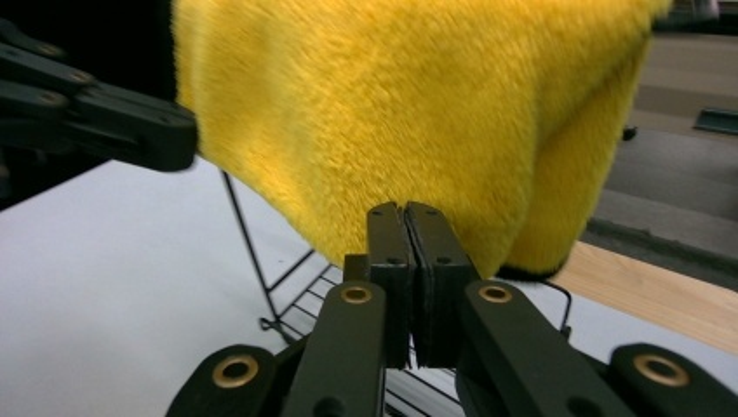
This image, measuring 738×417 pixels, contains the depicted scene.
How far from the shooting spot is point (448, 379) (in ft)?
0.958

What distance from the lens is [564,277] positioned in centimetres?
37.8

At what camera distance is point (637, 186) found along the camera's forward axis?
144.1 centimetres

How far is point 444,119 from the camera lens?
0.124 metres

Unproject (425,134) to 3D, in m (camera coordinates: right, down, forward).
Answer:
(0.019, -0.025, 0.127)

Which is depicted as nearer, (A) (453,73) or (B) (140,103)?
(A) (453,73)

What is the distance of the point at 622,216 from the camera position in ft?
4.344

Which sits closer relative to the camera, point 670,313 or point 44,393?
point 44,393

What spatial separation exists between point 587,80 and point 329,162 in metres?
0.084

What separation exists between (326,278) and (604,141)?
0.980 feet

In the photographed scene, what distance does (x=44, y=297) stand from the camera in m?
0.383

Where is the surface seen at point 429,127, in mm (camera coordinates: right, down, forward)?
(20, -27, 126)

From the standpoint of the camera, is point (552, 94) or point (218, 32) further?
point (218, 32)

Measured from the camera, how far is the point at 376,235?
90mm

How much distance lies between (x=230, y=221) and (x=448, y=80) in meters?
0.396

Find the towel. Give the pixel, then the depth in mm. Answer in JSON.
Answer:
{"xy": [418, 105], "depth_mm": 124}

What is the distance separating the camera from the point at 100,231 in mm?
460

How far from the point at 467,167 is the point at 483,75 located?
0.030 meters
